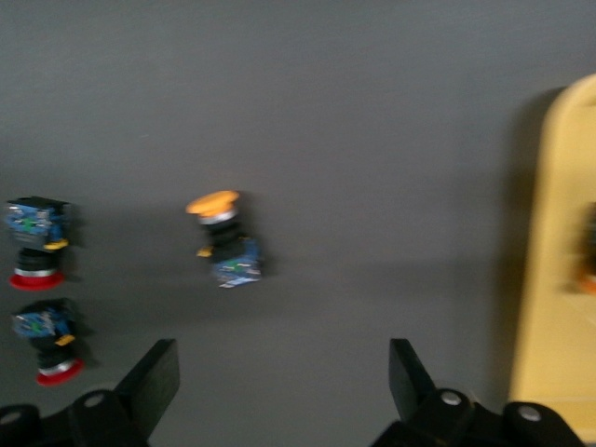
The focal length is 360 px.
<question>Is pixel x=398, y=344 in excess of 8 cm from the lens?</question>
<answer>Yes.</answer>
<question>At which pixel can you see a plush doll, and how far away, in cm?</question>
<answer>Plush doll not found.</answer>
